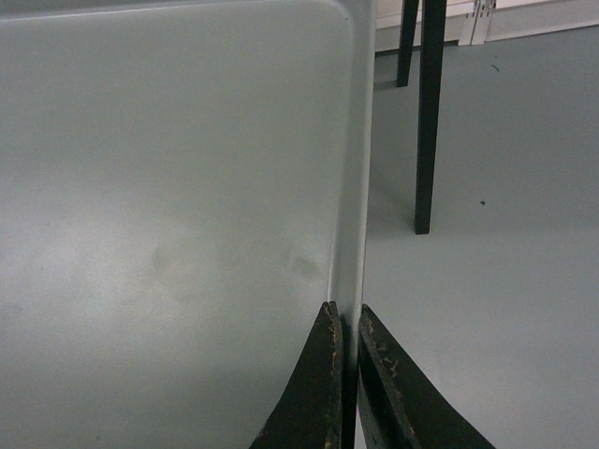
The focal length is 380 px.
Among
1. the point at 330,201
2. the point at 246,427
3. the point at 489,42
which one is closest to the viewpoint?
the point at 246,427

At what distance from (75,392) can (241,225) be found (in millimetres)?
67

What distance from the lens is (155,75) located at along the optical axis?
0.512 feet

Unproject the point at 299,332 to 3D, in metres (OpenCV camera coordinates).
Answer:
(-0.002, 0.029, 0.108)

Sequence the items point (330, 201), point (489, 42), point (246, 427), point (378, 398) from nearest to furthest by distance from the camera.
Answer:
1. point (378, 398)
2. point (246, 427)
3. point (330, 201)
4. point (489, 42)

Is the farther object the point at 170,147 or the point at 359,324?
the point at 170,147

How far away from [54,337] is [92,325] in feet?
0.043

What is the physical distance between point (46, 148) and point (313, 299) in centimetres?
12.2

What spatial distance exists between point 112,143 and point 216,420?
0.106 m

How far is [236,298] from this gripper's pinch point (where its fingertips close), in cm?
3.1

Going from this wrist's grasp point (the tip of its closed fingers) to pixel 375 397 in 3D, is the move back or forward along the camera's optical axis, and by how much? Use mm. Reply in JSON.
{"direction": "back", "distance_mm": 29}

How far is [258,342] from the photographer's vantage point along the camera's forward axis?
0.350ft

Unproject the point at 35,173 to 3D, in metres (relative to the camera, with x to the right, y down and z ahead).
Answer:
(-0.104, -0.022, 0.144)

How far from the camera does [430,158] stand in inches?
33.33

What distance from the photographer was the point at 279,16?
0.158 meters

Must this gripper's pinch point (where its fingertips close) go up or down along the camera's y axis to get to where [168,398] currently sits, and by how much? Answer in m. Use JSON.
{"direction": "down", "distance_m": 0.022}

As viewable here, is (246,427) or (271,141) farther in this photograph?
(271,141)

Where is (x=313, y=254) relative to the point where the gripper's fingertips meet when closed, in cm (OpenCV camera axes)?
(-0.7, -1.6, 1.5)

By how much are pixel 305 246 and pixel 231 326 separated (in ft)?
0.105

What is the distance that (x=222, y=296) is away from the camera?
0.367 ft

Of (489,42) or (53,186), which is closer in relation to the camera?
(53,186)

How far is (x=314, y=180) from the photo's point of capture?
125 mm

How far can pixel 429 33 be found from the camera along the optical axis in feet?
2.206

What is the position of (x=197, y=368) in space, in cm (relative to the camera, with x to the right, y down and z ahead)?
(-3.0, 3.8, 10.4)

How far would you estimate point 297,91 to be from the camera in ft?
0.450

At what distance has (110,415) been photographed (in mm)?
104

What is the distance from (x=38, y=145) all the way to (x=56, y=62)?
0.044m
